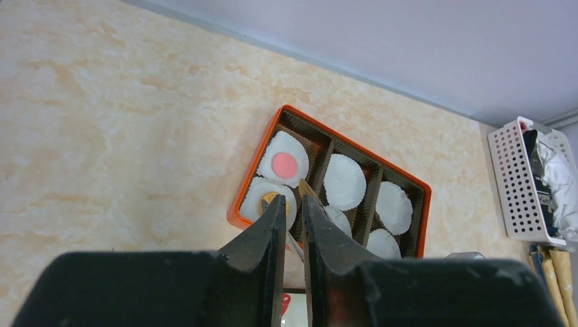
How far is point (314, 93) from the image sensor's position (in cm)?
57.6

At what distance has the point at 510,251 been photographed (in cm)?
66.6

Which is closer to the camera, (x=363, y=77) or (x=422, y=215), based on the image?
(x=422, y=215)

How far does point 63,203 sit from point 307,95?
0.417 meters

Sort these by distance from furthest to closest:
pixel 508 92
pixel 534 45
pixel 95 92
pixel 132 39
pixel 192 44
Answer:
pixel 508 92 → pixel 534 45 → pixel 192 44 → pixel 132 39 → pixel 95 92

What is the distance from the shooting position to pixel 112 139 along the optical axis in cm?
40.5

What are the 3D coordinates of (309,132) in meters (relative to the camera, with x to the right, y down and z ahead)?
(0.026, -0.054, 0.510)

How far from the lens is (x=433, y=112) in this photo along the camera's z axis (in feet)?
2.322

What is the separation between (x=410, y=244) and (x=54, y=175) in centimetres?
54.3

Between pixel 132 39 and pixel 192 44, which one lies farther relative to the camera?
pixel 192 44

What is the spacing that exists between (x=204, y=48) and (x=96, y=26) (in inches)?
6.34

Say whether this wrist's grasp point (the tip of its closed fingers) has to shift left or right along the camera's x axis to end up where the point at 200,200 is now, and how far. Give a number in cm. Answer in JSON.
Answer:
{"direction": "left", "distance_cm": 13.5}

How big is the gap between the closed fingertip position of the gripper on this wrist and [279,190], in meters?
0.325

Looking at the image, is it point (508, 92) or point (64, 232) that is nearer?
point (64, 232)

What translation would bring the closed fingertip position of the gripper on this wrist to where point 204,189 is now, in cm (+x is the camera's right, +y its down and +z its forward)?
(-13.3, 1.9, 28.6)

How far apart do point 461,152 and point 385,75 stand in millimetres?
269

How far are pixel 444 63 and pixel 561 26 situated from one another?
0.184m

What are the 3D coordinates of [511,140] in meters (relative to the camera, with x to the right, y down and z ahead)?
(0.522, -0.055, 0.698)

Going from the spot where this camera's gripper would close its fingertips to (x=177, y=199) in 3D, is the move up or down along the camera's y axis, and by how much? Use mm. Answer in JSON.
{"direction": "down", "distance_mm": 31}

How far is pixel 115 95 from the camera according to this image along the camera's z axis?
1.395ft

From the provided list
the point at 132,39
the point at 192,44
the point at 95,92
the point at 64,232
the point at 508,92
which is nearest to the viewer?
the point at 64,232

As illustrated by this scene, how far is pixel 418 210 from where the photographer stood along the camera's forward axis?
0.538m

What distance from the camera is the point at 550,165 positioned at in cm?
67.8

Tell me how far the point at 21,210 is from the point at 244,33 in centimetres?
43.0

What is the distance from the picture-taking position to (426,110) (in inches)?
27.52

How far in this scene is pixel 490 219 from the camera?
67.2 cm

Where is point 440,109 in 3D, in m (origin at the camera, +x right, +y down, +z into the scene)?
(0.362, -0.134, 0.722)
